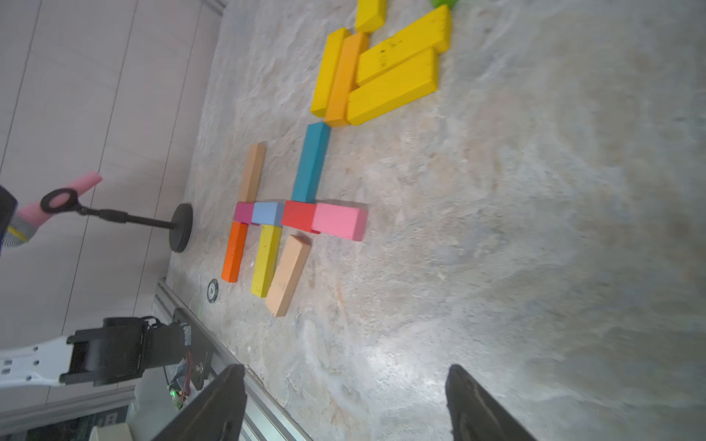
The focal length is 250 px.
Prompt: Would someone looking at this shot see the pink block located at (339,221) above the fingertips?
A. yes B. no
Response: A

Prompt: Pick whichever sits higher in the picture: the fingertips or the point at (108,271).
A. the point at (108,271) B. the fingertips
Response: A

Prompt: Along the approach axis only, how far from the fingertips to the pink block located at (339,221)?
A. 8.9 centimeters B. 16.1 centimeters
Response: B

